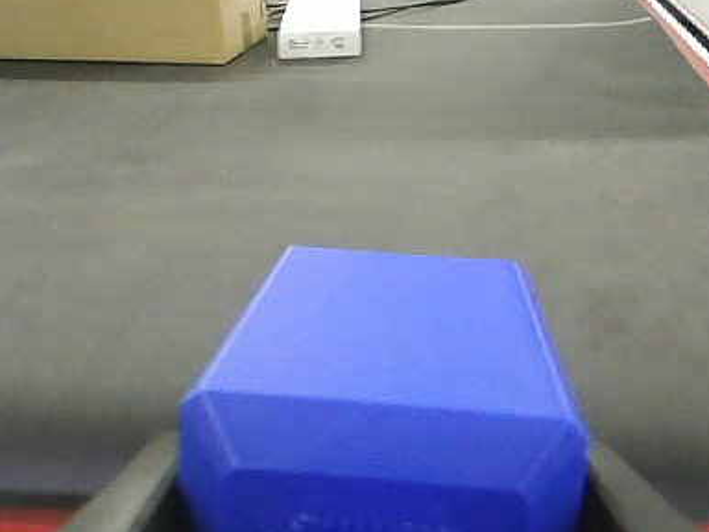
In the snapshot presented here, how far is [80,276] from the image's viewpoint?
0.803 m

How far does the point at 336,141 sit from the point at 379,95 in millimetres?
227

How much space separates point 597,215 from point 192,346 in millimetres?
418

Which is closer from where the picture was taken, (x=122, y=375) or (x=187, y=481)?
(x=187, y=481)

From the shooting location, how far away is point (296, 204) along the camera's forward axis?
0.942 metres

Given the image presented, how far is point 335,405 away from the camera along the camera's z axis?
4.00 inches

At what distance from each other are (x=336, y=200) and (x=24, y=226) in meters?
0.308

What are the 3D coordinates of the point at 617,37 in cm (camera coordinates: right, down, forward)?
(46.8, -40.6, 162.3)

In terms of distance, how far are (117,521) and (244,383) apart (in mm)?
21

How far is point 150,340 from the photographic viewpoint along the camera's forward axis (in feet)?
2.281

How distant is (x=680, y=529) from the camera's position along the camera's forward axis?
0.311 feet

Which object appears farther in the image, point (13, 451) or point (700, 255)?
point (700, 255)

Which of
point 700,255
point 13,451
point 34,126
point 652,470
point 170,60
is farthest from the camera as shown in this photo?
point 170,60

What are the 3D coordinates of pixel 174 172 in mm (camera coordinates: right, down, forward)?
(-204, -106, 1045)

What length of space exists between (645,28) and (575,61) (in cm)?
29.5

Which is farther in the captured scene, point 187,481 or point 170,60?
point 170,60

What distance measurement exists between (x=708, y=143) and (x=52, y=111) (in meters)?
0.867

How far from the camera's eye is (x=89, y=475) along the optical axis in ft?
2.081

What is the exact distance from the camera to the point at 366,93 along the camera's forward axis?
1.344m

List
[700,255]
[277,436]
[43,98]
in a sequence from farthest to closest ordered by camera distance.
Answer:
[43,98], [700,255], [277,436]

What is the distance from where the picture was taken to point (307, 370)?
11.1cm

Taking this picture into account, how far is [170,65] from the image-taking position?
1.548 meters

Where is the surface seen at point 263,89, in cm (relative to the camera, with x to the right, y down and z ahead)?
(-13.6, -26.4, 137.5)
